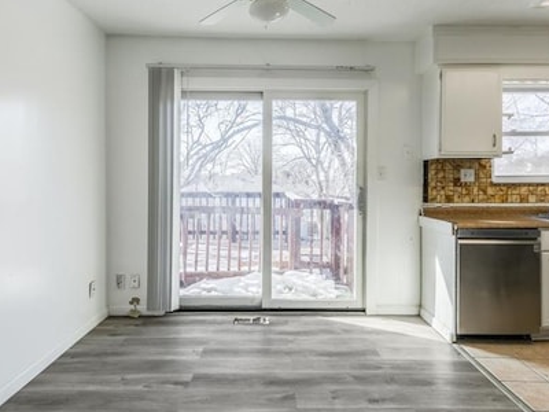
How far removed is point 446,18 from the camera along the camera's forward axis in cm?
318

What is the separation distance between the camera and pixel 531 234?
314 centimetres

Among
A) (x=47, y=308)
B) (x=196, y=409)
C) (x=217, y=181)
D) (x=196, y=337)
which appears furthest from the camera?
(x=217, y=181)

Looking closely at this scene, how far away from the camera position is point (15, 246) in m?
2.40

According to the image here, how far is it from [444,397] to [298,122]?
2422 millimetres

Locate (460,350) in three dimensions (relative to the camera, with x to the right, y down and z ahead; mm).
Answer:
(1323, 1023, 3080)

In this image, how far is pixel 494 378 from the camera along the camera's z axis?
2671mm

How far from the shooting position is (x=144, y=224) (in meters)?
3.75

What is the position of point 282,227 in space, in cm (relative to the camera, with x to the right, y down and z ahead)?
(7, 19, 390)

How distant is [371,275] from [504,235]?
3.78ft

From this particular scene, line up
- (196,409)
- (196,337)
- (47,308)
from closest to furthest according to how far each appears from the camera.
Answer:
(196,409) < (47,308) < (196,337)

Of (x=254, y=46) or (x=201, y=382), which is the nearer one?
(x=201, y=382)

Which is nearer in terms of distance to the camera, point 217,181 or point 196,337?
point 196,337

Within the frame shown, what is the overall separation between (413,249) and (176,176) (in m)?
2.22

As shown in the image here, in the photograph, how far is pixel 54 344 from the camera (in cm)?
289

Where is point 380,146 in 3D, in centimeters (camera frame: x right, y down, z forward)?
(96, -54, 378)

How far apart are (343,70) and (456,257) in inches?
71.7

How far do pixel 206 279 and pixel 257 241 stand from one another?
0.60m

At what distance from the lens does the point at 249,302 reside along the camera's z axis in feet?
13.0

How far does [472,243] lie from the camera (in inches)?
124

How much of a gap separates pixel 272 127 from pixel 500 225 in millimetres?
2017

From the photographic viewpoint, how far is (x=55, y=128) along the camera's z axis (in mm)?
2794
